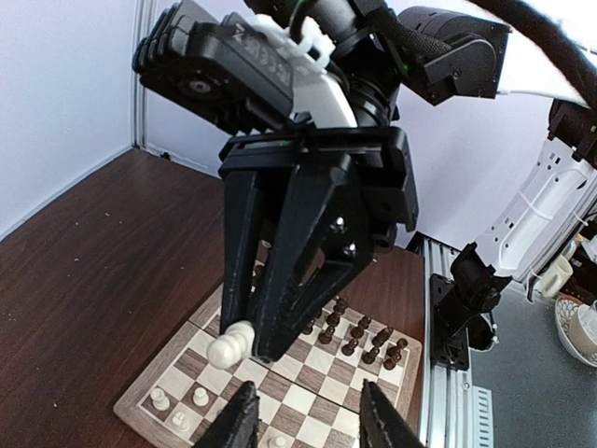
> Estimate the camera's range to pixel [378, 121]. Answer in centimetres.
17.1 cm.
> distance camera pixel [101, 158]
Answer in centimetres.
59.7 cm.
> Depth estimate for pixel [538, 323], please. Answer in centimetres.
53.5 cm.
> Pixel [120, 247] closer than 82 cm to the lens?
Yes.
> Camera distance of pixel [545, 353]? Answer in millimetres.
472 mm.
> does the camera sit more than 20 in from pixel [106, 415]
No.
